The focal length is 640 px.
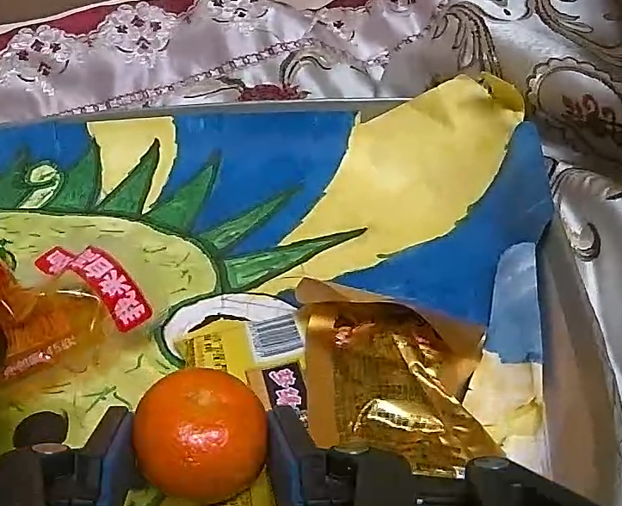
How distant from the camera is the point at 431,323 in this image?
0.20m

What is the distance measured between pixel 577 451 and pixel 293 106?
0.772 feet

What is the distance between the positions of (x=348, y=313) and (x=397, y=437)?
55 mm

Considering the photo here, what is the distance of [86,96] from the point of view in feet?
1.32

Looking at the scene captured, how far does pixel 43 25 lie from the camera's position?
0.40m

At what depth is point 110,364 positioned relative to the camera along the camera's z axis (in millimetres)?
223

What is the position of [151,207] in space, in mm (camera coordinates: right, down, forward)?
(-80, -23, 318)

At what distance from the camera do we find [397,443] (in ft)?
0.54

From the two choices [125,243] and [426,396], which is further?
[125,243]

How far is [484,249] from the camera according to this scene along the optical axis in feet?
0.82

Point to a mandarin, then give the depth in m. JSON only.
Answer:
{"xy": [200, 432], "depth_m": 0.128}

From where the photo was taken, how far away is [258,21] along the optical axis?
40.8cm

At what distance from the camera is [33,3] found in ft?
1.55

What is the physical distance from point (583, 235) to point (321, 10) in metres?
0.28

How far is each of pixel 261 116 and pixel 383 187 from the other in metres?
0.08

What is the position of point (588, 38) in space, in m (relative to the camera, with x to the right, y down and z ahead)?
(0.145, -0.108, 0.295)

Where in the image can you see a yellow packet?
(227, 354)

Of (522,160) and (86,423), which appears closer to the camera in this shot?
(86,423)

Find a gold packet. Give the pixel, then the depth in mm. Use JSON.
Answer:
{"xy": [391, 380], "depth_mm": 179}

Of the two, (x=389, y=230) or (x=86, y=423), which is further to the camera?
(x=389, y=230)
